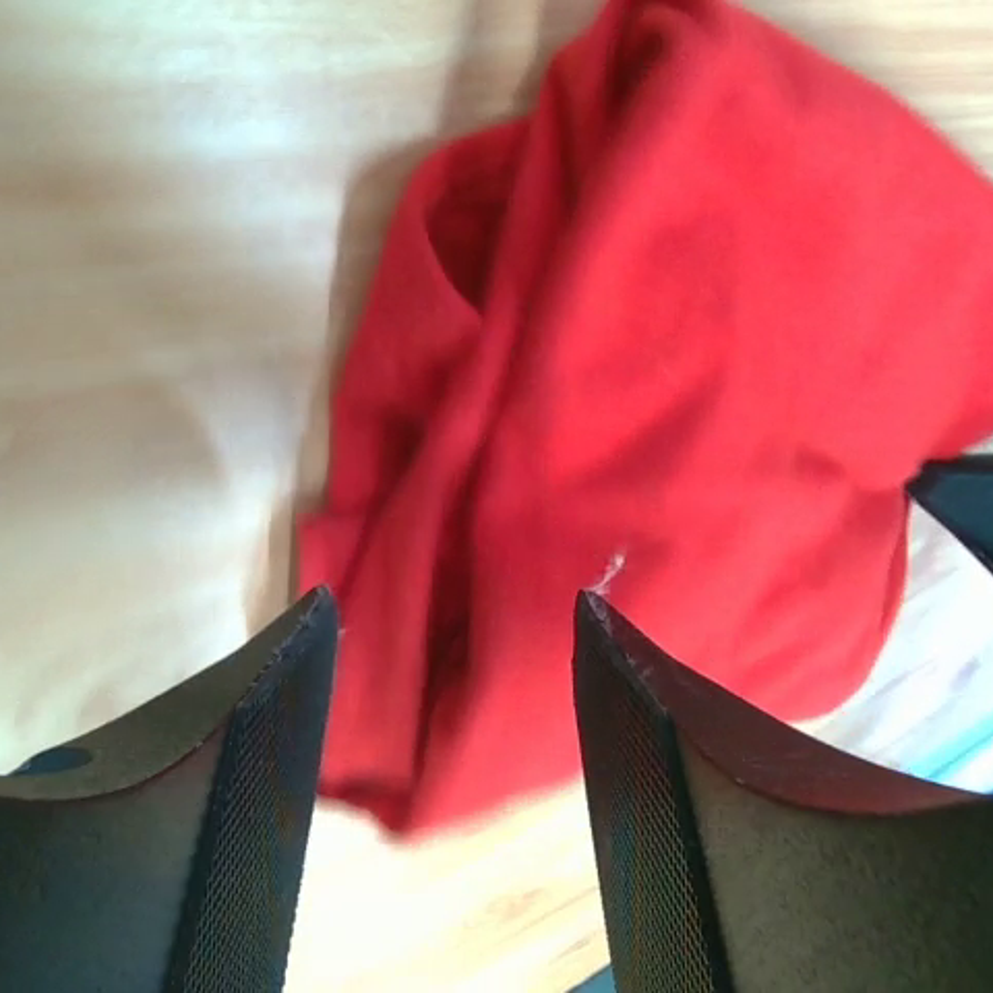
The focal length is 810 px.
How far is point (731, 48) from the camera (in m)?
0.142
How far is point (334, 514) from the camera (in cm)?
17.3
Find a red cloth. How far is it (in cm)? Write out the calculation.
Location: (685, 309)
Endpoints: (365, 805), (882, 91)
Apparent size = √((882 − 365)² + (805 − 91)²) = 882 px
True size ≈ 19.5 cm
Distance from the camera = focal length × true size ÷ apparent size = 810 × 19.5 ÷ 882 = 17.9 cm
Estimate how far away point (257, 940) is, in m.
0.093
